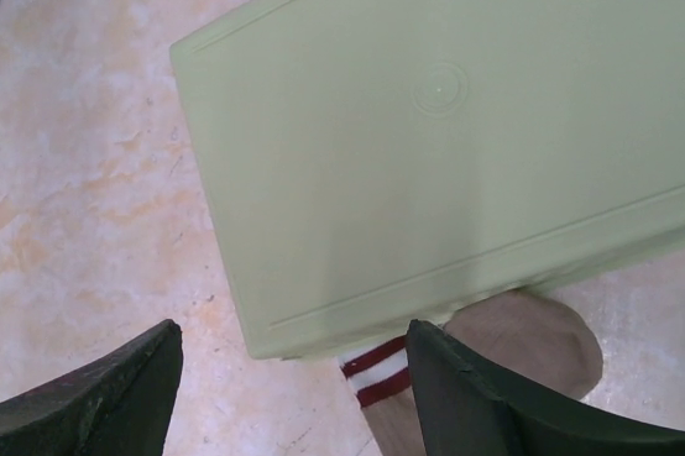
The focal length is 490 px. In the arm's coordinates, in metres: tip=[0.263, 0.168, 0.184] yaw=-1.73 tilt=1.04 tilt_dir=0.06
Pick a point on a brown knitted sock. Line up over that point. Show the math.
Brown knitted sock: pixel (532, 339)
Spot straight below the gripper: (361, 329)
Offset right in the image ≈ 0.082 m
Offset up in the image ≈ -0.005 m
Image right, in the arm's axes = (cos(yaw), sin(yaw)) = (cos(-1.73), sin(-1.73)) = (-0.159, -0.987)
Image up, in the arm's axes = (-sin(yaw), cos(yaw)) = (0.987, -0.159)
Move = offset right × image right + offset up × image up = 0.082 × (-0.159, -0.987) + (-0.005) × (0.987, -0.159) = (-0.018, -0.080) m
Target = tip + move = (0.263, 0.168) + (-0.018, -0.080) = (0.245, 0.088) m
Distance to move = √((-0.018)² + (-0.080)²) = 0.082 m
Lined up to begin with (within 0.02 m)? 0.082 ≥ 0.02, so no
